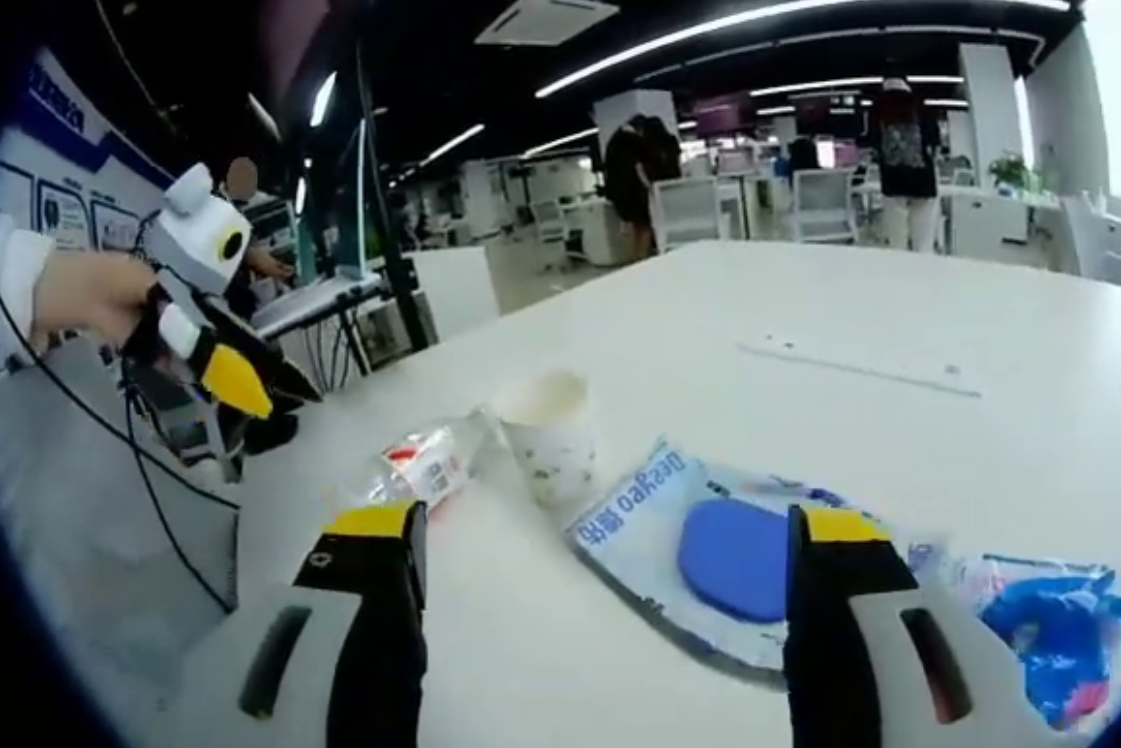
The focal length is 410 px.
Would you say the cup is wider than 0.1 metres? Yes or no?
no
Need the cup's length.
around 0.09 metres
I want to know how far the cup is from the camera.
around 0.28 metres
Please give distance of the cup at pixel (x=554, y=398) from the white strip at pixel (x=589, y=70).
around 5.16 metres
